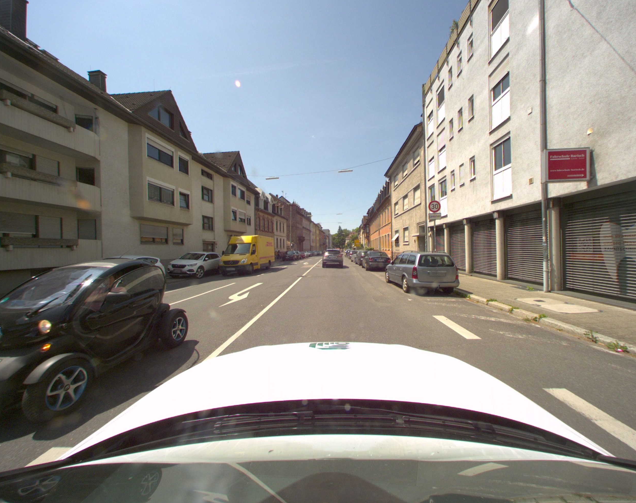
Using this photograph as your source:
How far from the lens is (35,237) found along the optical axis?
11.9m

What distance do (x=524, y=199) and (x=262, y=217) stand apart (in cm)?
3492

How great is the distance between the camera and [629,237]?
5.46 m

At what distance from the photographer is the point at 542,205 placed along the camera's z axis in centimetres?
711

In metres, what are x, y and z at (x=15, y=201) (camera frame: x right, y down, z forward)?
(-12.35, -2.01, 10.54)

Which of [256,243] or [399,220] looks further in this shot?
[399,220]

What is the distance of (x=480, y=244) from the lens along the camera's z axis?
11815 mm

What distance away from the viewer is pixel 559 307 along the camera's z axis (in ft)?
18.2

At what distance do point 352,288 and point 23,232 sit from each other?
1479cm

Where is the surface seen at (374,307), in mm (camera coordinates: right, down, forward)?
(1507, 1448, 6550)

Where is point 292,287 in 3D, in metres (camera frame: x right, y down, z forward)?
(-1.02, 1.42, 10.17)

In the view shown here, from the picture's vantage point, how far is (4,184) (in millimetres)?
9833

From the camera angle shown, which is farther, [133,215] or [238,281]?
[133,215]

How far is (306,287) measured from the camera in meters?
10.2

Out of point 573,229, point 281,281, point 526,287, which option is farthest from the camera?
point 281,281

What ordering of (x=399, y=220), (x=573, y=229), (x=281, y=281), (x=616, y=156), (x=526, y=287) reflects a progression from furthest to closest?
(x=399, y=220) > (x=281, y=281) > (x=526, y=287) > (x=573, y=229) > (x=616, y=156)

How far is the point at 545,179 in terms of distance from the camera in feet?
19.4

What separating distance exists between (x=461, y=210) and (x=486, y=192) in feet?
7.23

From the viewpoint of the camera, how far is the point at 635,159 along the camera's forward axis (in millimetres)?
4916

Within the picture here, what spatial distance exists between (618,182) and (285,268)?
59.9ft

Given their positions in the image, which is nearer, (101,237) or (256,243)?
(101,237)

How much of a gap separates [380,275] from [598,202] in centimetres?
897

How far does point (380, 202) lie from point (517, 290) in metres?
31.7
